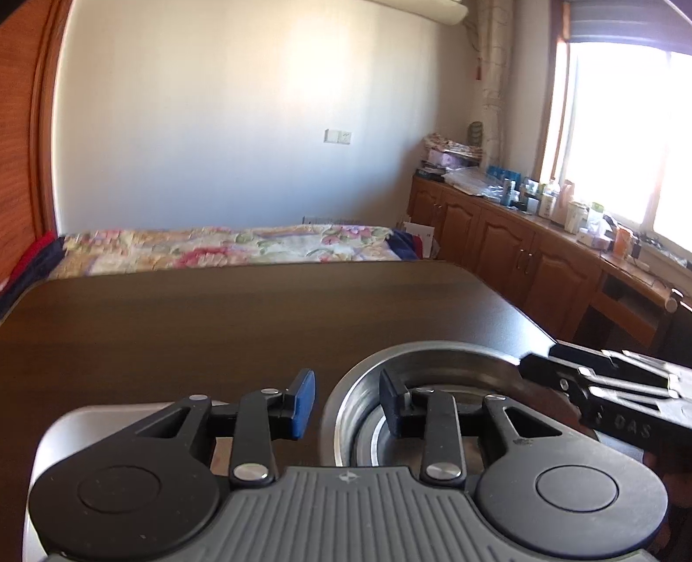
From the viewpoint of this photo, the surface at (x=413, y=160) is 223.1 cm away.
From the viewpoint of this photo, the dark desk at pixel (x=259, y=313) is 32.8 cm away.
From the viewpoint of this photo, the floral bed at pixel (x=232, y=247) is 118.0 cm away.
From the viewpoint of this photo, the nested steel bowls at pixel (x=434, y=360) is 19.7 cm away.
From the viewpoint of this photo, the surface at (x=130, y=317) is 28.4 cm away.
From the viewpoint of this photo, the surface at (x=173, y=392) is 21.3 cm away.
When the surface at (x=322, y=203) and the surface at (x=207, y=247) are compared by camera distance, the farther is the surface at (x=322, y=203).
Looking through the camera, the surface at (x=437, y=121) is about 213.3 cm away.
